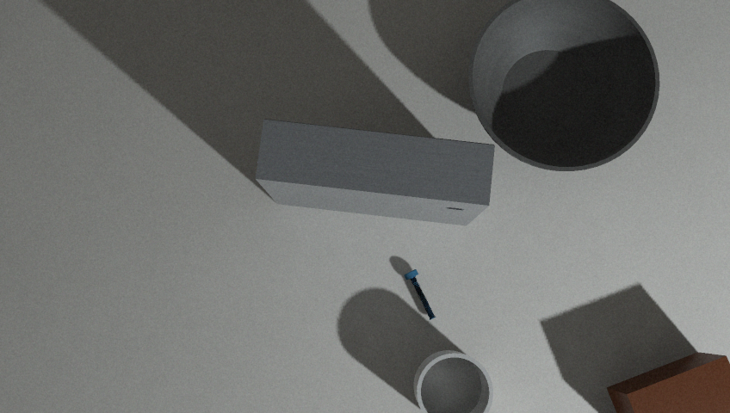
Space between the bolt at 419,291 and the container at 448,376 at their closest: 0.02 m
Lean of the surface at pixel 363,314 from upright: 90 degrees
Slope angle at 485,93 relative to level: 51 degrees
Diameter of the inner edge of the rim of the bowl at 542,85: 0.09 m
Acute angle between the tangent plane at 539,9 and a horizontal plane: 61 degrees
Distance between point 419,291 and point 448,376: 0.05 m
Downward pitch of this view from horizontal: 82 degrees
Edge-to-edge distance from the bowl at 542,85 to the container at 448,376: 0.10 m
